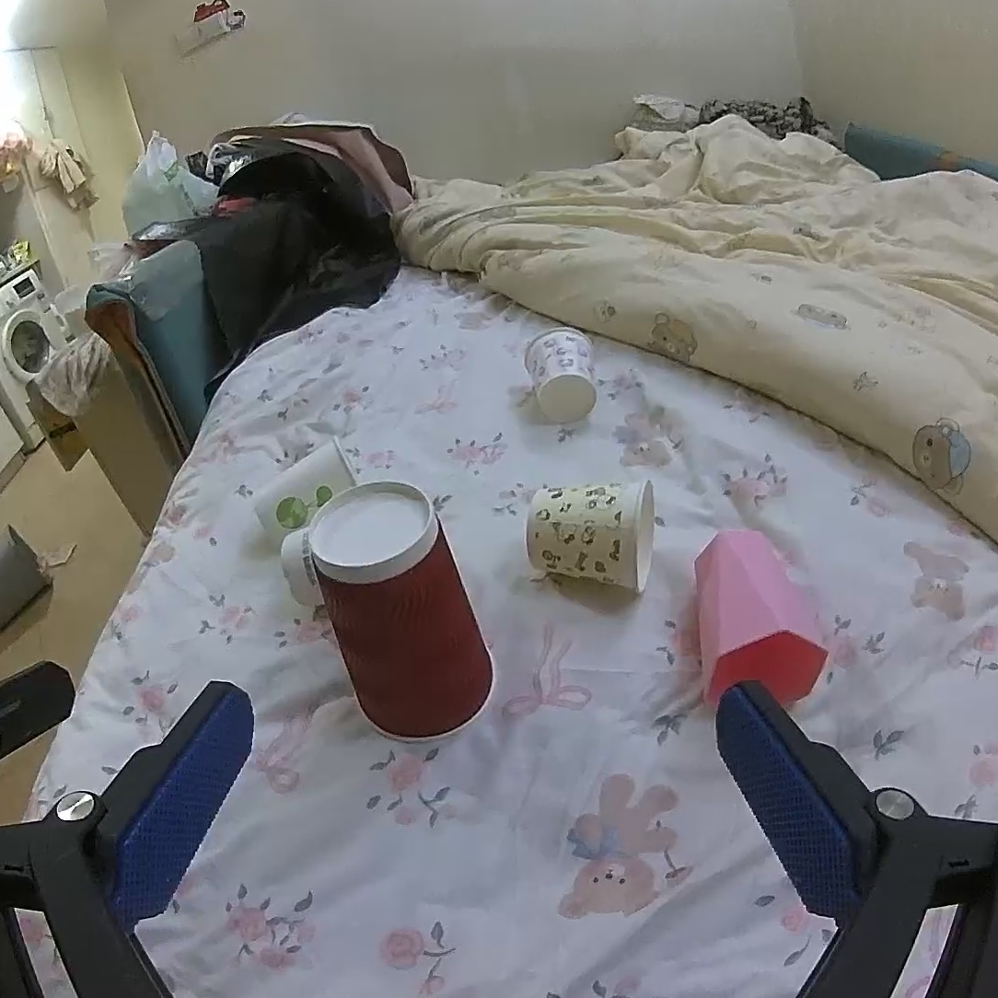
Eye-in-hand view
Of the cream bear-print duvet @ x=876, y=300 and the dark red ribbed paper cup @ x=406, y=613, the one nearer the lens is the dark red ribbed paper cup.
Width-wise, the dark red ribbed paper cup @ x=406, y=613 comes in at 7 cm.
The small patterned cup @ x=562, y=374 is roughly 6 cm across.
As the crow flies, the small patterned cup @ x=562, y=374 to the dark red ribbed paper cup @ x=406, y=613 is 31 cm.
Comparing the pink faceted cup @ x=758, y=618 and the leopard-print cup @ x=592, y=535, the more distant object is the leopard-print cup.
